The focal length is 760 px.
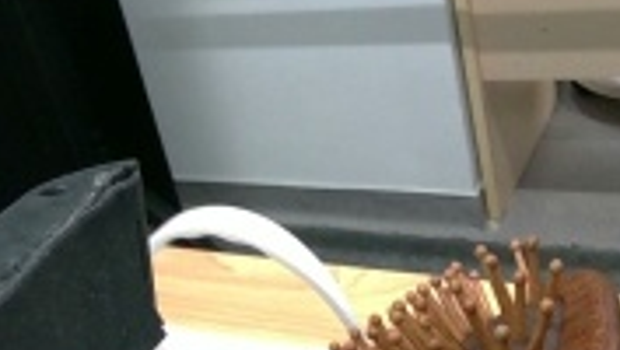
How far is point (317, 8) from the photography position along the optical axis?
4.848ft

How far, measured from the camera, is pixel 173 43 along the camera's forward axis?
5.500 feet

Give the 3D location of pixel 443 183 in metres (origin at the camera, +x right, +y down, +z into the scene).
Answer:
(0.279, 0.018, 1.563)

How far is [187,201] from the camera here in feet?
6.232

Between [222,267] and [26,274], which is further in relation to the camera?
[222,267]

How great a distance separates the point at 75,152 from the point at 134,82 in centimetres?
18.0

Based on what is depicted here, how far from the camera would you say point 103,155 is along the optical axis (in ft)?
5.171

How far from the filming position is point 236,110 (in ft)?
5.542

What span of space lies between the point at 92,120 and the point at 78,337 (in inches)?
60.12

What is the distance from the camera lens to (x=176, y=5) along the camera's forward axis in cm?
162.8

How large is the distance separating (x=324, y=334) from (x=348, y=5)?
42.71 inches

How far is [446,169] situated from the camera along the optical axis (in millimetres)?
1537

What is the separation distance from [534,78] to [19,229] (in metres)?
1.393

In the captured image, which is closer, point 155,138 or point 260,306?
point 260,306

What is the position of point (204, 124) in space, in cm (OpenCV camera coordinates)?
(-22.6, -11.5, 174.8)

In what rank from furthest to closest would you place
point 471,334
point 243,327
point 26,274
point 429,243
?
1. point 429,243
2. point 243,327
3. point 471,334
4. point 26,274

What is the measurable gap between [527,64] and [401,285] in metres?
1.009

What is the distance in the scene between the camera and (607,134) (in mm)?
1747

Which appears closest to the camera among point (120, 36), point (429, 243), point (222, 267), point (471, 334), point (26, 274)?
point (26, 274)

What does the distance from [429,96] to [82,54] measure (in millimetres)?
659

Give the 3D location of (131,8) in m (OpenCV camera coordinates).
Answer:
(-0.372, -0.356, 1.682)

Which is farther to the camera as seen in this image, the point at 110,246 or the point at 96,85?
the point at 96,85

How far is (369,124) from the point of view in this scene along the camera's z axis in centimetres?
155.6
